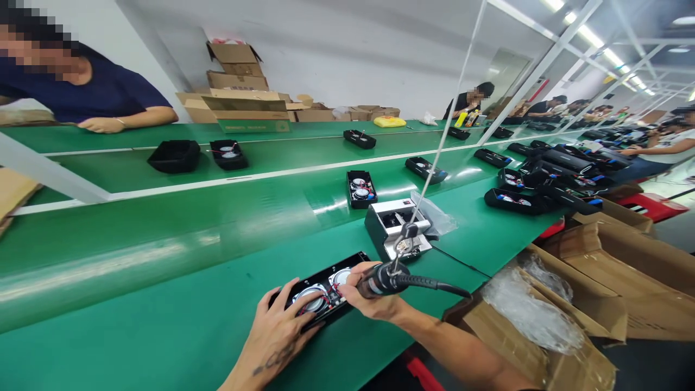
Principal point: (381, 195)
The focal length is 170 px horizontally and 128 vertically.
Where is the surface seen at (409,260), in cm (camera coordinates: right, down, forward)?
(8.5, 26.4, 52.0)

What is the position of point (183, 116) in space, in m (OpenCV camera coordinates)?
(-1.927, -1.010, 1.647)

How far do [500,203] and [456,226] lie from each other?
18.79 inches

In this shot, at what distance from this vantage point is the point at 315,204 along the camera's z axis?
24.90 inches

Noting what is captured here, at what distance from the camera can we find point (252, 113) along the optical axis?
0.916m

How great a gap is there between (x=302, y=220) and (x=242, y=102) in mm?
877

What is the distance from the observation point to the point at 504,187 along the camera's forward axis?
2.788 feet

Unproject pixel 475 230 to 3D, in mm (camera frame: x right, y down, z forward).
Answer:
(351, 174, 638)

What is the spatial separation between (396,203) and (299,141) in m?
0.877

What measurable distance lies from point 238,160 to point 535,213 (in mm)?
1323

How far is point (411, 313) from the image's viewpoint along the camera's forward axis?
0.906 ft

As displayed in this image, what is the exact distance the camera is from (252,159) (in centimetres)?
81.1

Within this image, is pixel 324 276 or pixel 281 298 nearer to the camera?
pixel 281 298

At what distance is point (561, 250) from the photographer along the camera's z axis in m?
1.094

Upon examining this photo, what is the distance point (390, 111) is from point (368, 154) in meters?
2.524

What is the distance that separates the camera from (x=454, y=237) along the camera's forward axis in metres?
0.591

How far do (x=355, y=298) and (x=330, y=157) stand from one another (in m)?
0.936

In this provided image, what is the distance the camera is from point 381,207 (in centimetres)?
45.3

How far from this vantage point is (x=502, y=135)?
166.9 cm
